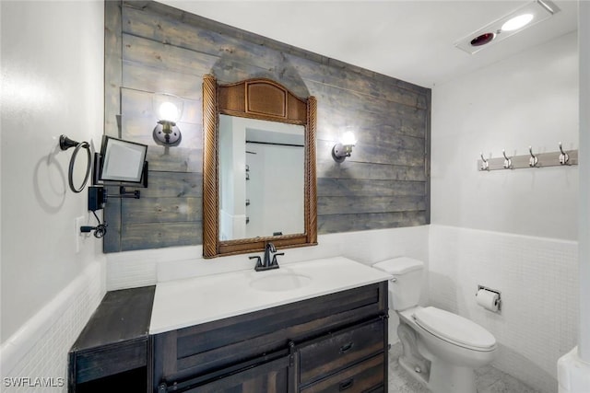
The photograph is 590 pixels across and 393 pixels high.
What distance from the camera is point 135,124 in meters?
1.40

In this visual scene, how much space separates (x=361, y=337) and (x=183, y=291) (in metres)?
1.04

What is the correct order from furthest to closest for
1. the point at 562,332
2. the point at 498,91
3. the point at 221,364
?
1. the point at 498,91
2. the point at 562,332
3. the point at 221,364

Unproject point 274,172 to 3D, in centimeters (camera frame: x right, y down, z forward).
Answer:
(-14, -17, 177)

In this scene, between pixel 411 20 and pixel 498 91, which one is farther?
pixel 498 91

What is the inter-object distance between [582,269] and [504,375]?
2.29m

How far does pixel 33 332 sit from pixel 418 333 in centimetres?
212

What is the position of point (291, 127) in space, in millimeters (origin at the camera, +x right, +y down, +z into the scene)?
(-23, -499, 1831)

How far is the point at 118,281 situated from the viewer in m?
1.37

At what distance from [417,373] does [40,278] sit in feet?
7.67

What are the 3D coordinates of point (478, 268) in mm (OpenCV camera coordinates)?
(1554, 608, 2145)

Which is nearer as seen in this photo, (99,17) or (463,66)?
(99,17)

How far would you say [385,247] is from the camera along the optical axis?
2.26 metres

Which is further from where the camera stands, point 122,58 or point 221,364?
point 122,58

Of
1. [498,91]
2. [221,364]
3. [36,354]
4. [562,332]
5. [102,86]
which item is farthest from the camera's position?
[498,91]

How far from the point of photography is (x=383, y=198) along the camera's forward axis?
226 cm

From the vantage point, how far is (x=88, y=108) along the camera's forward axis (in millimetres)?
1132

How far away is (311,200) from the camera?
1.88m

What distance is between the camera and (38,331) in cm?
68

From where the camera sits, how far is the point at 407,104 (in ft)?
7.84

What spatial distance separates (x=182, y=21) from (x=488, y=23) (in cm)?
188

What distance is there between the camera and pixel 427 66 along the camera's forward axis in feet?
6.93

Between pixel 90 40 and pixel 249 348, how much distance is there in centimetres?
158
